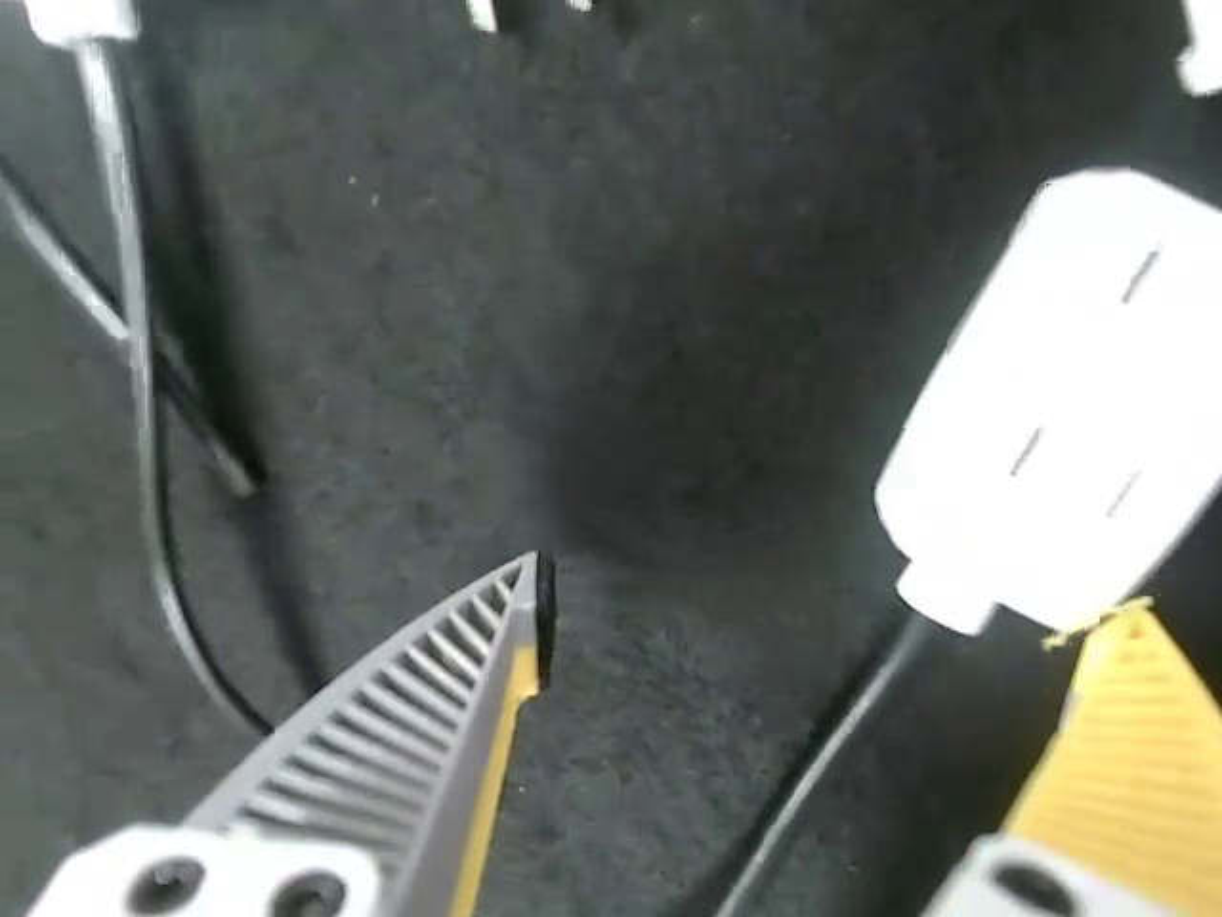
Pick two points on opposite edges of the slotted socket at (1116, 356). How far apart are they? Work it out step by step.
Actual span ≈ 5.8 cm
Edge pixels: (963, 630), (1203, 202)
Span in the image = √((1203 − 963)² + (630 − 202)²) = 491 px
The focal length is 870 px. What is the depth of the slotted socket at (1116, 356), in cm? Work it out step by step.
Distance from the camera = focal length × actual span / span in the image = 870 × 5.8 / 491 = 10.3 cm
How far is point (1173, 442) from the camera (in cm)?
10.0
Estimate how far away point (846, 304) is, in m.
0.12
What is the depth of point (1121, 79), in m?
0.11
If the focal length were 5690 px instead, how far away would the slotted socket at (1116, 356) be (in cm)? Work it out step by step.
Distance from the camera = focal length × actual span / span in the image = 5690 × 5.8 / 491 = 67.2 cm
